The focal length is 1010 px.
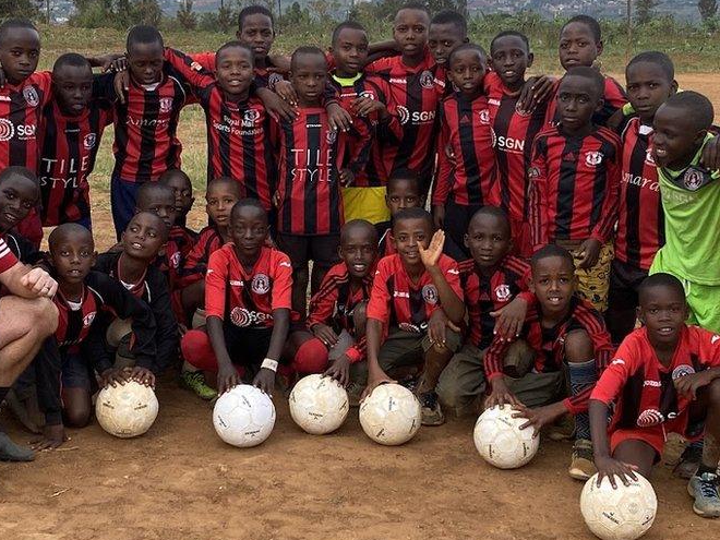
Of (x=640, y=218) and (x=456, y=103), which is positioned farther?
(x=456, y=103)

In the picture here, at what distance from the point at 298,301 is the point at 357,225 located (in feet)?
2.69

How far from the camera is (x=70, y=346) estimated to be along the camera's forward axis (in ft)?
18.4

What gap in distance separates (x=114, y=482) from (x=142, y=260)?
1.43 metres

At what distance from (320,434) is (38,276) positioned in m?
1.69

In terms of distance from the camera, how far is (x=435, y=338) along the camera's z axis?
18.4 ft

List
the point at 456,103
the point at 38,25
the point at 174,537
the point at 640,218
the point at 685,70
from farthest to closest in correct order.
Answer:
the point at 38,25, the point at 685,70, the point at 456,103, the point at 640,218, the point at 174,537

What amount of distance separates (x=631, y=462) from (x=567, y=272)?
1.00 metres

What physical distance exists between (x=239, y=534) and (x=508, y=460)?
143cm

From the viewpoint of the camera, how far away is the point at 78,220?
6655 millimetres

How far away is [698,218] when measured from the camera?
16.2ft

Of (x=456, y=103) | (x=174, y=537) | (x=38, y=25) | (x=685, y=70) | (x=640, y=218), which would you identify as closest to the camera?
(x=174, y=537)

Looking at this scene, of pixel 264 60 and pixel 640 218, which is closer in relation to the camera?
pixel 640 218

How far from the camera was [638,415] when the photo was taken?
190 inches

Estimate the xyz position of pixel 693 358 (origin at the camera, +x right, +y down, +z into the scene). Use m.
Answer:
(1.54, 0.41, 4.72)

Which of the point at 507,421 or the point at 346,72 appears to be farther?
the point at 346,72

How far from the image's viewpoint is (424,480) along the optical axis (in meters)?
4.92

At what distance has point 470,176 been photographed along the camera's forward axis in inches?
256

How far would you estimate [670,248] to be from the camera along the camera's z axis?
508 cm

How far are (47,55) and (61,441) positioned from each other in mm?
21856

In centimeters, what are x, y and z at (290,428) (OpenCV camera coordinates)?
(-38, 87, 555)

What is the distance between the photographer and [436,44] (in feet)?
22.5

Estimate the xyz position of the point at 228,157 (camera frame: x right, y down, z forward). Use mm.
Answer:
(-870, -743, 6657)
